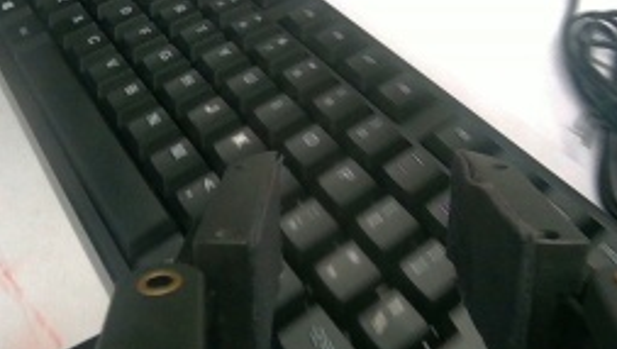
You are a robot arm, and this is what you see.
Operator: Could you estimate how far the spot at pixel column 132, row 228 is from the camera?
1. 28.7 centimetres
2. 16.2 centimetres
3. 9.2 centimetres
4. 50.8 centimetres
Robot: 2
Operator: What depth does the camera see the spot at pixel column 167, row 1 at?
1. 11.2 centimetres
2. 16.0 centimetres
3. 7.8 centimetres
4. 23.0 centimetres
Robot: 4
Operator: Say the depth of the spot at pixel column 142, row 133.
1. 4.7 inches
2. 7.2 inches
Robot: 2
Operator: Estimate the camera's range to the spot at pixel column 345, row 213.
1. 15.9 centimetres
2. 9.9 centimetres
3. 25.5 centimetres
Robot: 1
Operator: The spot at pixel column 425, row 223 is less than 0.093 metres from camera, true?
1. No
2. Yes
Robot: 1
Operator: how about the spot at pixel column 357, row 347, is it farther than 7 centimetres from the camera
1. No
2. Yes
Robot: 2
